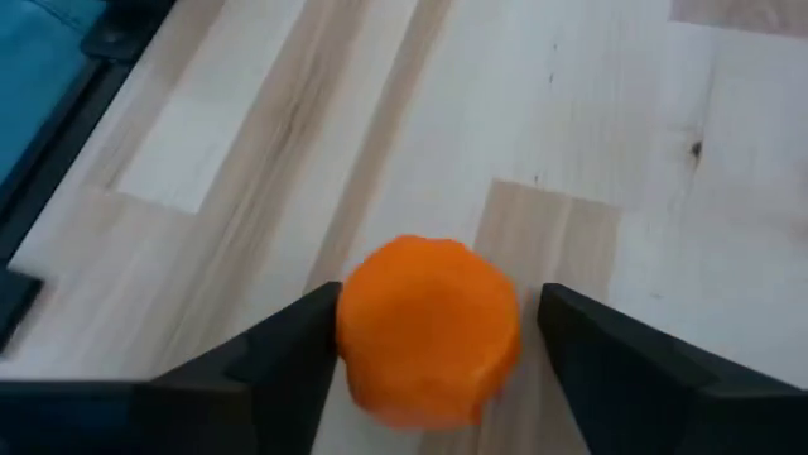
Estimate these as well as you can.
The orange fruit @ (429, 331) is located 3.0cm from the end effector's fingertips.
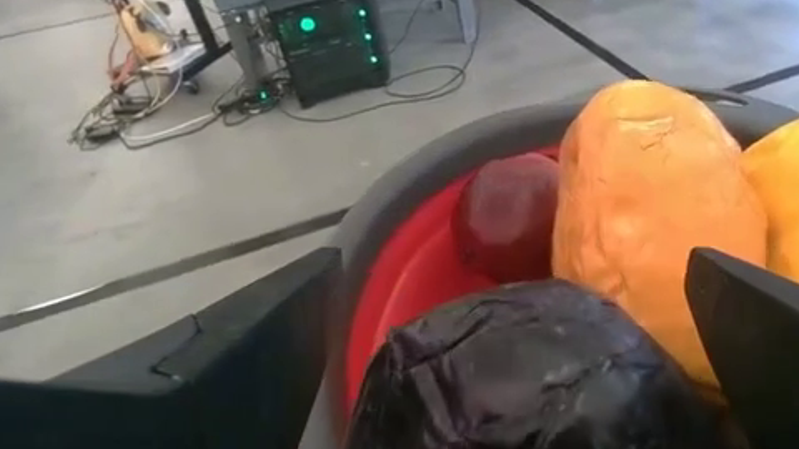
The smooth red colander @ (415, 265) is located 9.6cm from the end effector's fingertips.
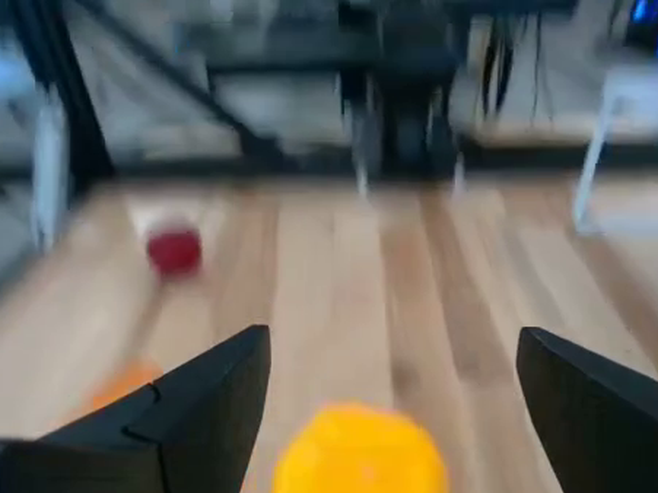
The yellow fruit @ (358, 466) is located 9.1cm from the end effector's fingertips.
